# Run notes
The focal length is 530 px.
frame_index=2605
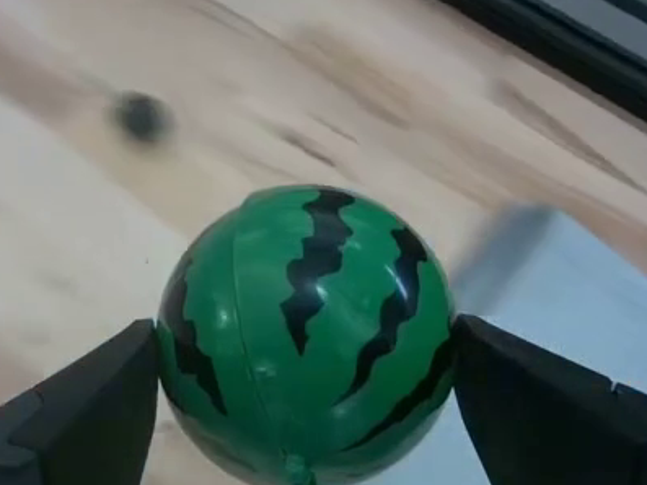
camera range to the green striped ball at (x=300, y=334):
85mm
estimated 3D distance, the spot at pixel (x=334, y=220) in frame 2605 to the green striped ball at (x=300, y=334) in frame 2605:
23mm
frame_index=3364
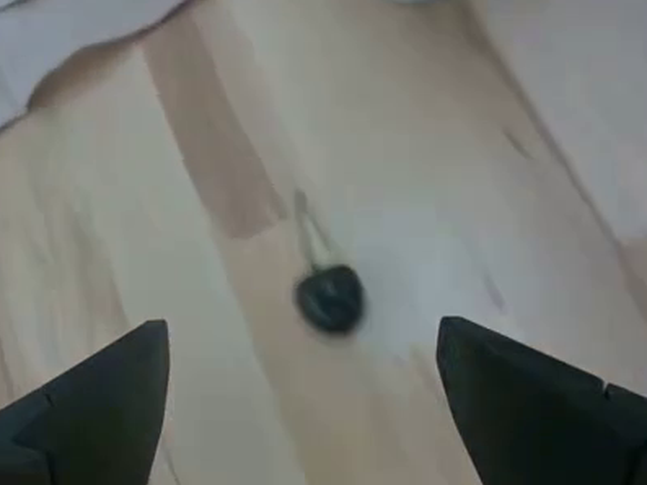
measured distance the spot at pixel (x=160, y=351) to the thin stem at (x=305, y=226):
124mm
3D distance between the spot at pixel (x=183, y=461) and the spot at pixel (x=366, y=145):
142mm
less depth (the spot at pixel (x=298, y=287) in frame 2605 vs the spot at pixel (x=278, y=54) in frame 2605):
the spot at pixel (x=298, y=287) in frame 2605
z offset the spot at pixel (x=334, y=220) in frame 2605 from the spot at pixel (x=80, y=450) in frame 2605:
33mm
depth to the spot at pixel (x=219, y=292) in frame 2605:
89mm
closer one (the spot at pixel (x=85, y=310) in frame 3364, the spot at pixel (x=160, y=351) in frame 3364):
the spot at pixel (x=160, y=351) in frame 3364
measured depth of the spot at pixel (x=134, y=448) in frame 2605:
85mm
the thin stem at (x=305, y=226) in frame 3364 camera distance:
211mm
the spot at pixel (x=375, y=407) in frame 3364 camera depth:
194mm
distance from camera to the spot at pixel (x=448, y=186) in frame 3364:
213mm
